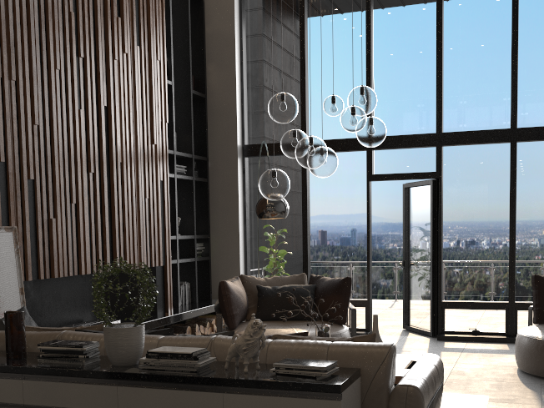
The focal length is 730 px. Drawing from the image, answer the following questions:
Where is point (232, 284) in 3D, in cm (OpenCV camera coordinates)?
(-41, 83, 749)

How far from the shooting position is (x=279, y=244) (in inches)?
386

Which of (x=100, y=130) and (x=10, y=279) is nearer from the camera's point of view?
(x=10, y=279)

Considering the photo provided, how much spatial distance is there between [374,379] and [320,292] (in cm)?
420

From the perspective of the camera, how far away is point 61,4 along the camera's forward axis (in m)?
6.66

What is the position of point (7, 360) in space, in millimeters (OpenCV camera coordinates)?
(-1461, 860, 3948)

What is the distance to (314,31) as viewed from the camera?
31.9 feet

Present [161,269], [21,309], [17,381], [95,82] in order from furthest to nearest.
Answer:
[161,269] → [95,82] → [21,309] → [17,381]

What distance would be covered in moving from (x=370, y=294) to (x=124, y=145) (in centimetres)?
369

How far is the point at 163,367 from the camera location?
3.58 meters

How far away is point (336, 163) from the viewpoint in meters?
5.63

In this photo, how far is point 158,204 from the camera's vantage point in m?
8.15

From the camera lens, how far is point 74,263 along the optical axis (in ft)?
21.7

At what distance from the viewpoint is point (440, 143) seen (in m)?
9.03

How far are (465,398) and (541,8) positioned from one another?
512 cm

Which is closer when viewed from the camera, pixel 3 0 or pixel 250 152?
pixel 3 0

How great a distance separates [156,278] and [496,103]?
4520 millimetres

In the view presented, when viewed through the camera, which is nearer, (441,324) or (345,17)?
(441,324)

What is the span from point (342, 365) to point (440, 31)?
639 cm

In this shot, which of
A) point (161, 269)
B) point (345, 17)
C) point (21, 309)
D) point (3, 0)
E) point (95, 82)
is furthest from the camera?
point (345, 17)

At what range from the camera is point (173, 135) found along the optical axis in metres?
8.95

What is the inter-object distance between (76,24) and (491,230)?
5243 millimetres

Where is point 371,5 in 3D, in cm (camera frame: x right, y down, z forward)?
(123, -242, 939)
